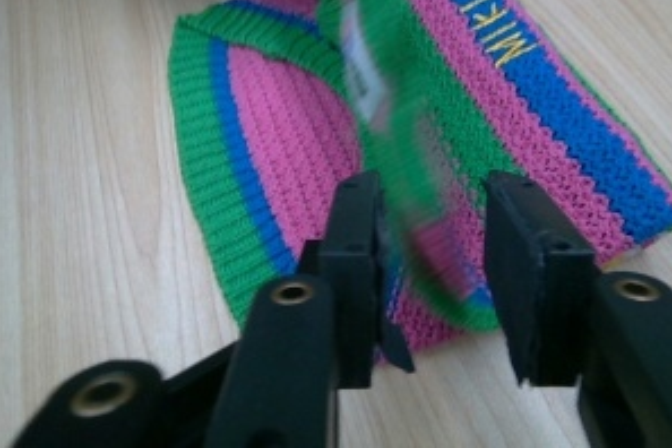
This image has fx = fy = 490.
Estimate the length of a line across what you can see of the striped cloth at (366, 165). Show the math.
Real span ≈ 13.3 cm
Opposite edges: (222, 287), (534, 25)
Apparent span = √((534 - 222)² + (287 - 25)²) = 407 px
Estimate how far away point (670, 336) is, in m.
0.059
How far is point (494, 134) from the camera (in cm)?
15.5
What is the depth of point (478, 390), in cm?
13.6
